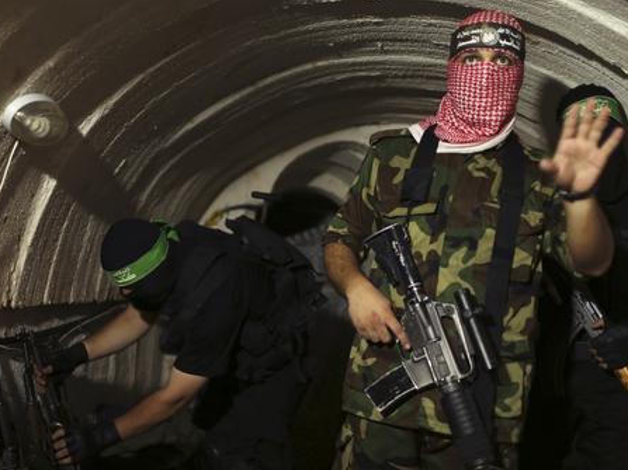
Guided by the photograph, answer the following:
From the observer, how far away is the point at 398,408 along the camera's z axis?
115 inches

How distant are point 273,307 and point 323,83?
59.6 inches

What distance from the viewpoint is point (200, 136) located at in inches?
187

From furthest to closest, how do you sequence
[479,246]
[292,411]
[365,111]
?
1. [365,111]
2. [292,411]
3. [479,246]

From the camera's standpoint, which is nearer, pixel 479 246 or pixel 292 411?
pixel 479 246

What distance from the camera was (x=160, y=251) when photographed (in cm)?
354

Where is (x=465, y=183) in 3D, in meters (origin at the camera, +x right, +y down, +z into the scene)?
(0.52, -0.18, 2.93)

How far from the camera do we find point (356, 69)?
4.65m

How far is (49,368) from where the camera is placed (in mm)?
3776

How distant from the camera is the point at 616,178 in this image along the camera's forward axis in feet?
11.4

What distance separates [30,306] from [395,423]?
6.47 feet

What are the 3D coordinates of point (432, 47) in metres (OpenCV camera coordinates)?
(0.58, -0.93, 4.18)

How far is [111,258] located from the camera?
348 cm

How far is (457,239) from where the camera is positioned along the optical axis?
2892mm

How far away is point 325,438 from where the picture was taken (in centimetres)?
637

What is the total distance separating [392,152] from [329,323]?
13.8 ft

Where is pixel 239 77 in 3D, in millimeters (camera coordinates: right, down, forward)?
(-385, -813, 4331)

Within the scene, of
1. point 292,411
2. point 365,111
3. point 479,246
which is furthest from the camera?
point 365,111

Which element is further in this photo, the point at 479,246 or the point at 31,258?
the point at 31,258

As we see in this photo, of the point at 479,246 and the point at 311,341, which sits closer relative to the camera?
the point at 479,246

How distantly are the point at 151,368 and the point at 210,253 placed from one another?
88.7 inches

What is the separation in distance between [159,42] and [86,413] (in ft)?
7.13

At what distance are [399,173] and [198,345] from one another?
1.17 metres
